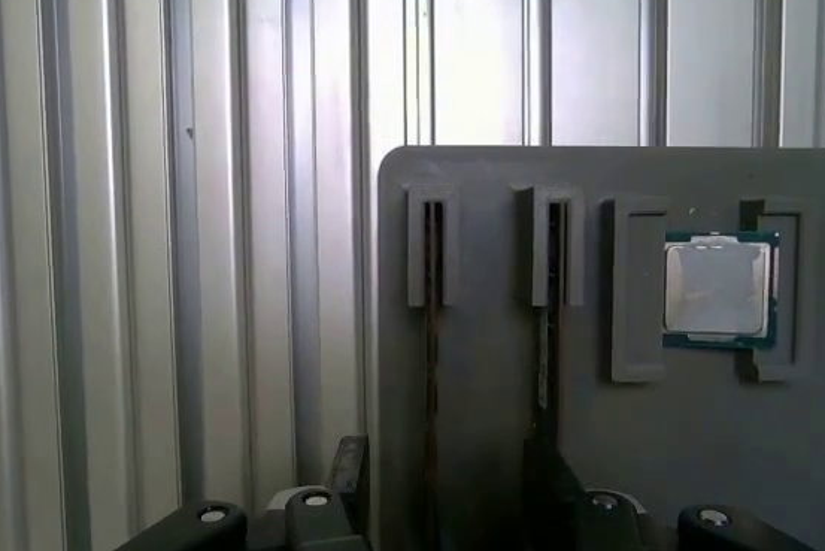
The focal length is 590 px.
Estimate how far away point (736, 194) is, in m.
0.190
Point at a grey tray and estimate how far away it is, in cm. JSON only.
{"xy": [487, 341], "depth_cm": 19.1}
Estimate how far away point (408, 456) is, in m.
0.193
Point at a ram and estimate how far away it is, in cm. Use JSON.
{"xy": [433, 372], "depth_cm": 18.5}
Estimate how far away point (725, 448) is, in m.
0.196
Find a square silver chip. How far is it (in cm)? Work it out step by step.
Pixel: (718, 288)
Endpoints: (664, 289), (773, 289)
Apparent span = 773 - 664 = 109 px
Actual span ~ 3.2 cm
Distance = focal length * actual span / apparent span = 590 * 3.2 / 109 = 17.3 cm
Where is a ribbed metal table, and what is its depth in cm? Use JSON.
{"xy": [152, 206], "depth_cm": 19.3}
